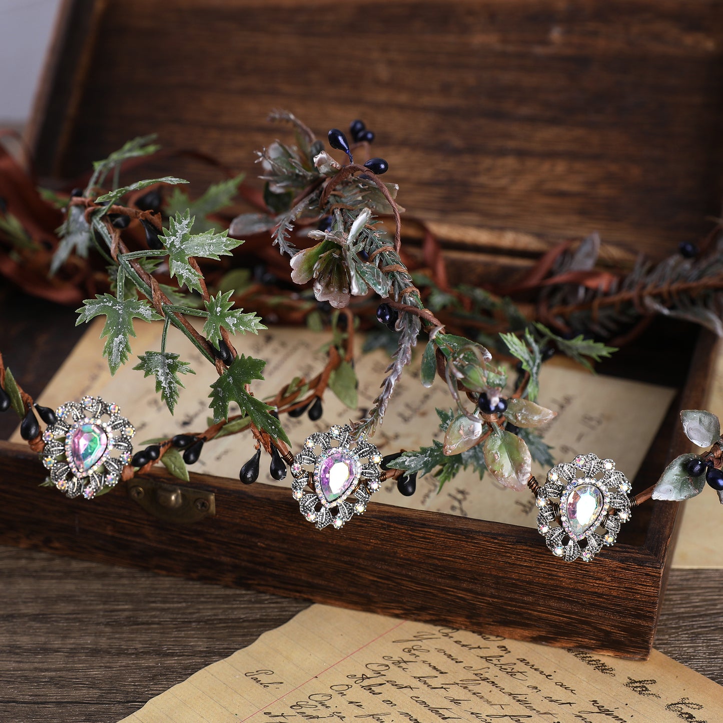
Operator: So which is further, the spot at (179,49) or the rhinestone brooch near (334,476)?
(A) the rhinestone brooch near (334,476)
(B) the spot at (179,49)
Robot: (B) the spot at (179,49)
Operator: So which is further, the frosted green leaf near (135,187) or the aged paper sheet near (402,419)?
(A) the frosted green leaf
(B) the aged paper sheet
Robot: (B) the aged paper sheet
Operator: So which is further, the maple leaf near (242,397) or the spot at (132,553)?
(A) the spot at (132,553)
(B) the maple leaf near (242,397)
Robot: (A) the spot at (132,553)
Operator: So which is further, the spot at (233,90) or the spot at (398,576)?
(A) the spot at (398,576)
(B) the spot at (233,90)
Robot: (B) the spot at (233,90)
Operator: How far back from the lens is the antique metal pull?
(A) 378 mm
(B) 2072 mm
(C) 1175 mm
(D) 667 mm
Robot: (A) 378 mm
Operator: What depth would a depth sensor at the camera report for the iridescent crystal stone near (87,446)?
(A) 62 mm
(B) 201 mm
(C) 364 mm
(D) 112 mm
Robot: (C) 364 mm
